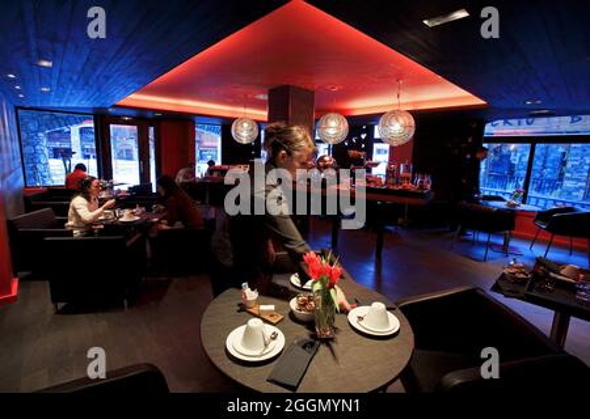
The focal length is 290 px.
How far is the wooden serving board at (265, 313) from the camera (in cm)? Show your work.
Edge pixels: (248, 307), (279, 323)
Actual size ≈ 16.4 cm
Size in pixels = √((279 − 248)² + (323 − 307)²) = 35 px
Distance = focal length × actual size ÷ size in pixels = 290 × 16.4 ÷ 35 = 135.9 cm
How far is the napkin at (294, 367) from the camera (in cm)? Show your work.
Edge pixels: (307, 338), (281, 386)
Actual size ≈ 20.5 cm
Size in pixels = √((307 − 281)² + (386 − 338)²) = 55 px
Distance = focal length × actual size ÷ size in pixels = 290 × 20.5 ÷ 55 = 108.1 cm
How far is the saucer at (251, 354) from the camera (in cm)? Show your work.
Edge pixels: (225, 341), (285, 341)
Actual size ≈ 24.5 cm
Size in pixels = 285 − 225 = 60 px
Distance = focal length × actual size ÷ size in pixels = 290 × 24.5 ÷ 60 = 118.4 cm
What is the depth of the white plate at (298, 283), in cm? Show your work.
Edge pixels: (289, 277), (311, 287)
Actual size ≈ 14.4 cm
Size in pixels = √((311 − 289)² + (287 − 277)²) = 24 px
Distance = focal length × actual size ÷ size in pixels = 290 × 14.4 ÷ 24 = 174.0 cm
